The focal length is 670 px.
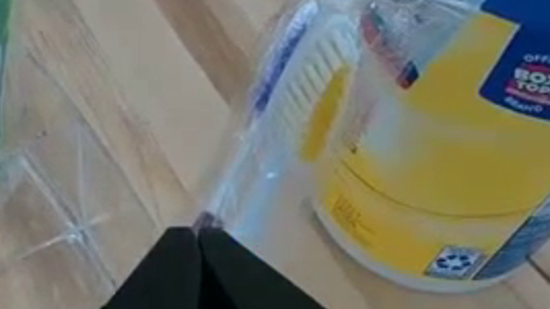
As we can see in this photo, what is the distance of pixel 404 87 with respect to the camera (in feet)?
0.755

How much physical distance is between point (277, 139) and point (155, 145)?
18.3 cm

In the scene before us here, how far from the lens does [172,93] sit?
1.149 ft

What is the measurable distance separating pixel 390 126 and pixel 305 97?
11.0cm

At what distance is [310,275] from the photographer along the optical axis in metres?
0.304

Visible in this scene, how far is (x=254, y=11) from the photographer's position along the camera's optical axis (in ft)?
1.304

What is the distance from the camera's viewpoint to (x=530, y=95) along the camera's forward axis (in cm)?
20.6

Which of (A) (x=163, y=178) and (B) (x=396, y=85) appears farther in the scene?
(A) (x=163, y=178)

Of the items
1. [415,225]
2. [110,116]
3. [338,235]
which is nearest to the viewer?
[415,225]

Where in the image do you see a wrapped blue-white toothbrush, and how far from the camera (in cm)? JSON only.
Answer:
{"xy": [281, 108], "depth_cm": 15.3}

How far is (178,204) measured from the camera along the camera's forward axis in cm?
31.1

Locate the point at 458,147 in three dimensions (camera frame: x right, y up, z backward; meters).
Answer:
(0.057, 0.002, -0.232)

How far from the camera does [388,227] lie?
0.915 ft

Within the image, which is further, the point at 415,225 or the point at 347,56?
the point at 415,225

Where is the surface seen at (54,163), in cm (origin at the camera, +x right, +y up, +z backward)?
(-10.6, -0.5, -31.0)

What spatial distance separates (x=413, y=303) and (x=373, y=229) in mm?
42

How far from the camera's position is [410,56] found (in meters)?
0.223
